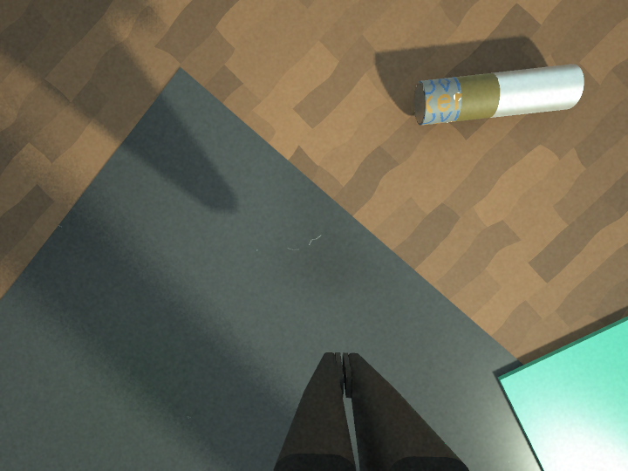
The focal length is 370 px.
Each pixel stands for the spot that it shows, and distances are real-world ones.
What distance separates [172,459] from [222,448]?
27mm

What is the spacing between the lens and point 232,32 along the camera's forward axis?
0.17m

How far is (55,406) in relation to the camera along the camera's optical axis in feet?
0.62

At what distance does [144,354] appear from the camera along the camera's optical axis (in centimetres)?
18.6

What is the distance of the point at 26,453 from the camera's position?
194 millimetres

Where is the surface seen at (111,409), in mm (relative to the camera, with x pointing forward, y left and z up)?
(190, 104, -89)

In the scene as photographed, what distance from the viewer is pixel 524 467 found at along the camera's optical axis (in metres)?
0.19

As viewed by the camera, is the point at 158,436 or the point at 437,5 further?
the point at 158,436

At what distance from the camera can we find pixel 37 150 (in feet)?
0.57

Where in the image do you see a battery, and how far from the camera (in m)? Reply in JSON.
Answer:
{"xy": [498, 94], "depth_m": 0.152}

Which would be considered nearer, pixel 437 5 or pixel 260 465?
pixel 437 5

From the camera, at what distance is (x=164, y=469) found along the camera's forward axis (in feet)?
0.64

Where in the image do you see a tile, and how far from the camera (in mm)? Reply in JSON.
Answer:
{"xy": [576, 402], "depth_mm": 184}

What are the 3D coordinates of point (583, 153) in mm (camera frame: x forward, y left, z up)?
(173, -125, 38)

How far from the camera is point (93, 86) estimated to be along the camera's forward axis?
171mm

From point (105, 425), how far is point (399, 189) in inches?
7.49

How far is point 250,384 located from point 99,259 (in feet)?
0.32

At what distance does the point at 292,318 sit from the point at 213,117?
10.3 cm
